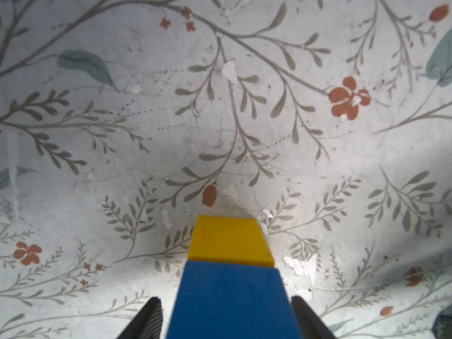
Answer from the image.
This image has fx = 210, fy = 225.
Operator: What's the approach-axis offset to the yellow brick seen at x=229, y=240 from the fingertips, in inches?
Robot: 0.2 in
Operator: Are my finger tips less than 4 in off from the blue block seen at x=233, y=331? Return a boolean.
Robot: true
